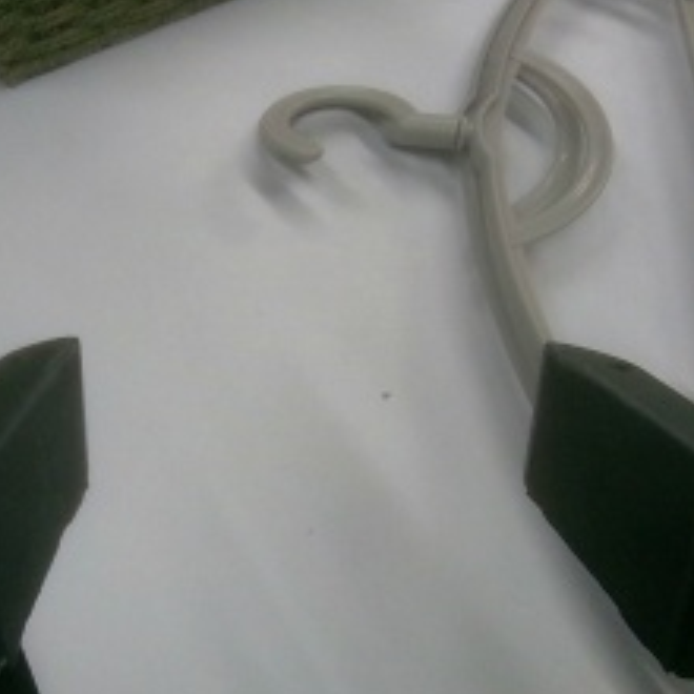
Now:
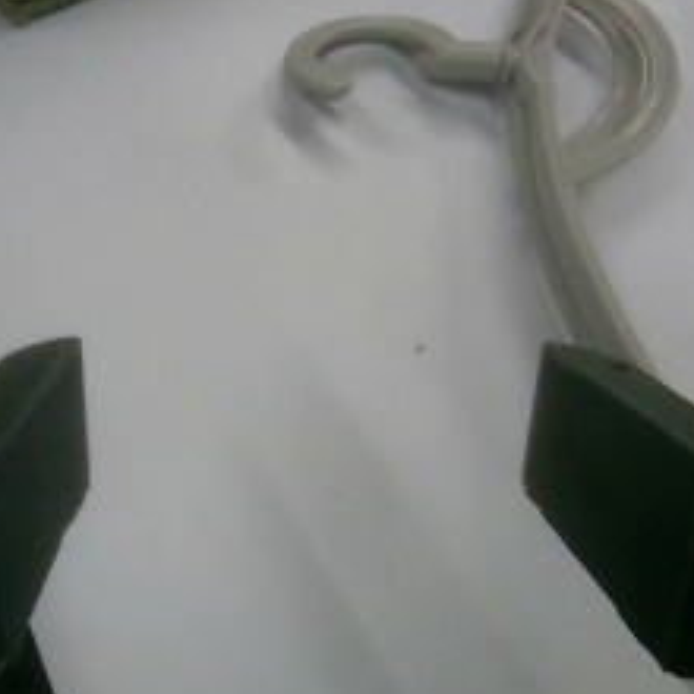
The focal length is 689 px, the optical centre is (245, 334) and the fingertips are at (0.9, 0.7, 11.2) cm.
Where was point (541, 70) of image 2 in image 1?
[491, 141]
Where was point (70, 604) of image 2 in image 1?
[62, 614]
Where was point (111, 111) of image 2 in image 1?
[97, 169]
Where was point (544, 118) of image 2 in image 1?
[494, 184]
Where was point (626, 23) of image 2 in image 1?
[565, 97]
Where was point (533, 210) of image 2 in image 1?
[485, 265]
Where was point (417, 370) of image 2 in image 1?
[385, 415]
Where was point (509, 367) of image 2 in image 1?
[467, 412]
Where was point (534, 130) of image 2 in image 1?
[486, 193]
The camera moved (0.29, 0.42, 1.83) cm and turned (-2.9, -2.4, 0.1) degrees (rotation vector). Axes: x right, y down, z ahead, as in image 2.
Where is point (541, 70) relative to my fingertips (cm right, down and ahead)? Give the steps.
Same point in image 1: (491, 141)
Lens distortion: small
Without the rotation = (491, 141) rotated by (2.9, 2.4, -0.1) degrees = (528, 99)
Parallax in y = 99 - 70 = 29 px
Pixels from centre = 99 - 334 = -235 px
Depth = (focal length * move down - pixels from centre * move ahead) / parallax = (689 * 0.42 - (-235) * 1.83) / 29 = (289.38 - (-430.05)) / 29 = 719.43 / 29 = 24.8 cm
Right of the camera = (x - centre x) * depth / focal length = (541 - 245) * 24.8 / 689 = 10.7 cm
Down from the camera = (y - centre y) * depth / focal length = (70 - 334) * 24.8 / 689 = -9.5 cm
From the fingertips = (right, down, depth) - fingertips = (10.7, -9.5, 24.8) - (0.9, 0.7, 11.2) = (9.8, -10.2, 13.6) cm
Between the fingers? no
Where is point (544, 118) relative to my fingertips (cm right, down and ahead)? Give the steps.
Same point in image 1: (494, 184)
Lens distortion: small
Without the rotation = (494, 184) rotated by (2.9, 2.4, -0.1) degrees = (530, 144)
Parallax in y = 144 - 118 = 26 px
Pixels from centre = 144 - 334 = -190 px
Depth = (focal length * move down - pixels from centre * move ahead) / parallax = (689 * 0.42 - (-190) * 1.83) / 26 = (289.38 - (-347.7)) / 26 = 637.08 / 26 = 24.5 cm
Right of the camera = (x - centre x) * depth / focal length = (544 - 245) * 24.5 / 689 = 10.6 cm
Down from the camera = (y - centre y) * depth / focal length = (118 - 334) * 24.5 / 689 = -7.7 cm
From the fingertips = (right, down, depth) - fingertips = (10.6, -7.7, 24.5) - (0.9, 0.7, 11.2) = (9.7, -8.4, 13.3) cm
Between the fingers? no
